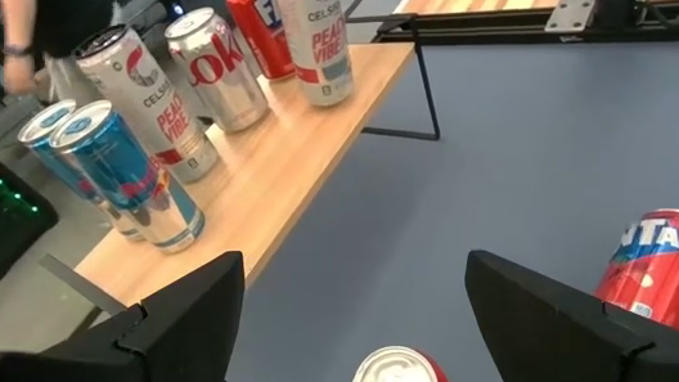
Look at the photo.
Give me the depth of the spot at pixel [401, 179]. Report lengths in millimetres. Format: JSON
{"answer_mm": 543}
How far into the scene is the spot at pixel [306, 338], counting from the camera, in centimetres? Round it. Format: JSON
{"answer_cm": 43}
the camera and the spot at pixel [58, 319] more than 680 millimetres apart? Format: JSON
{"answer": true}
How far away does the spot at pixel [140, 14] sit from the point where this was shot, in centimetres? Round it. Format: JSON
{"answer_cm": 198}
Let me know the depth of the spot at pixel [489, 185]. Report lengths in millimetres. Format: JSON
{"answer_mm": 492}
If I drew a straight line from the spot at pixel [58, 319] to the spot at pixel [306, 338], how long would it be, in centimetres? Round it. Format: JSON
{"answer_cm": 151}
